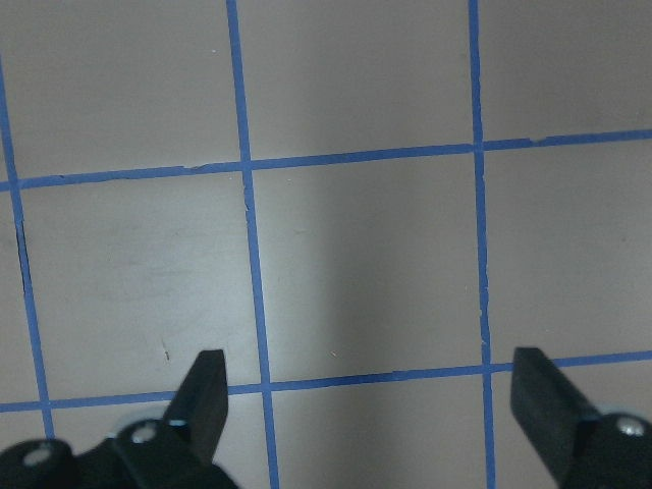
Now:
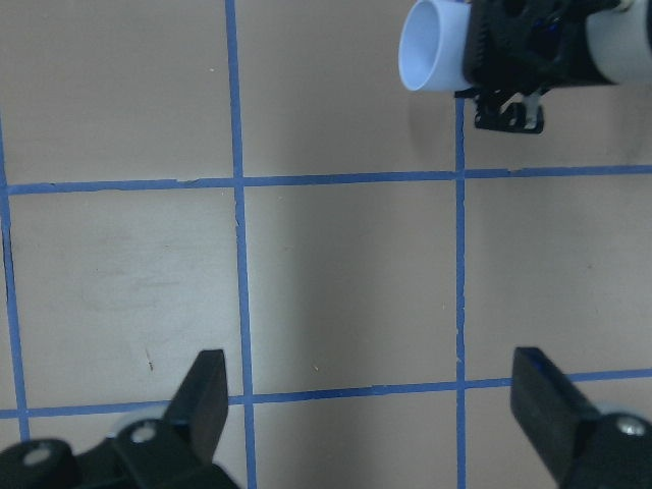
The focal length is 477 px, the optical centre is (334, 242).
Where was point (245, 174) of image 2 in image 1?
[252, 157]
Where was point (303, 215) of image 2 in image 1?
[313, 197]
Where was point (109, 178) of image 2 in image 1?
[116, 168]
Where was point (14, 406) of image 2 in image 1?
[37, 398]
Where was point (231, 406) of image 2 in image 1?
[250, 395]
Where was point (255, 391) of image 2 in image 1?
[272, 379]
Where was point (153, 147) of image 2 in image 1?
[158, 133]
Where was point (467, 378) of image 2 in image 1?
[493, 361]
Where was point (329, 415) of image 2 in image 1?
[349, 402]
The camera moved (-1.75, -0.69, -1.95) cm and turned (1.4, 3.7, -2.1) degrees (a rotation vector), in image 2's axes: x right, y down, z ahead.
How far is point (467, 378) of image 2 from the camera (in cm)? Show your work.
Same point in image 1: (493, 361)
Lens distortion: small
With the camera's turn undone = (493, 361) rotated by (-1.4, -3.7, 2.1) degrees = (456, 376)
Disparity in x = 456 - 467 = -11 px
Pixels from centre = 456 - 334 = 122 px
Depth = (focal length * move right - pixels from centre * move ahead) / disparity = (477 * (-1.75) - 122 * (-1.95)) / (-11) = (-834.75 - (-237.9)) / (-11) = -596.85 / (-11) = 54.3 cm
